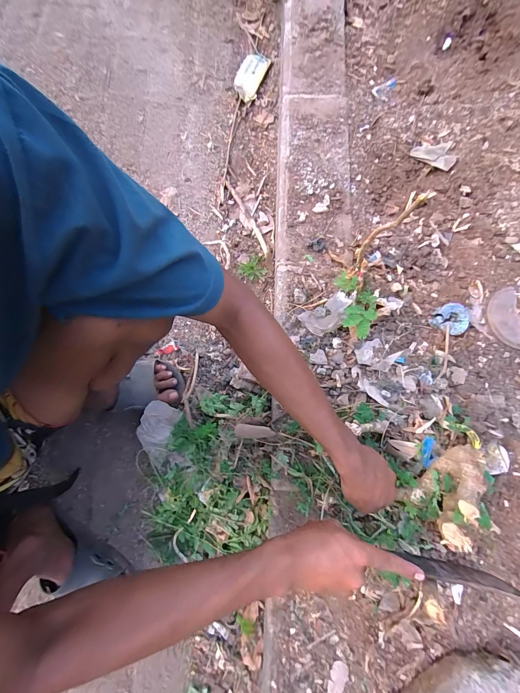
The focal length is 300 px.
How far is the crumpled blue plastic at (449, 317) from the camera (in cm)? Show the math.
Opposite edges: (428, 320), (470, 320)
Real size ~ 7.5 cm
Size in the image = 470 - 428 = 42 px
Distance from the camera = focal length * real size / size in the image = 300 * 7.5 / 42 = 53.6 cm
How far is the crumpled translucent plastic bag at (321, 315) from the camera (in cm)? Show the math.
Opposite edges: (304, 327), (351, 299)
Real size ~ 9.8 cm
Size in the image = sqrt((351 - 304)**2 + (327 - 299)**2) = 55 px
Distance from the camera = focal length * real size / size in the image = 300 * 9.8 / 55 = 53.5 cm
